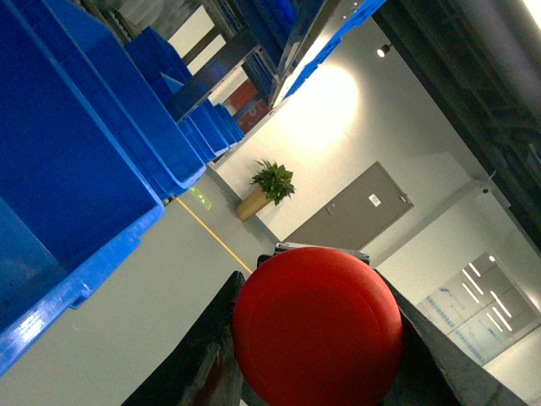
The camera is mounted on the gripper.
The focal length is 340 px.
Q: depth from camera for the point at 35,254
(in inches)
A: About 17 inches.
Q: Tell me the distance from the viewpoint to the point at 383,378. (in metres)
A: The depth is 0.07 metres.
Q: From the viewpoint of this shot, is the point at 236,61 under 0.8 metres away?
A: no
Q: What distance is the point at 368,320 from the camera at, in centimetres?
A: It's roughly 7 centimetres from the lens.
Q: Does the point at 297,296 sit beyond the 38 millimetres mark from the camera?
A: yes
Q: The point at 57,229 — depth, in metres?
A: It's about 0.44 metres away.
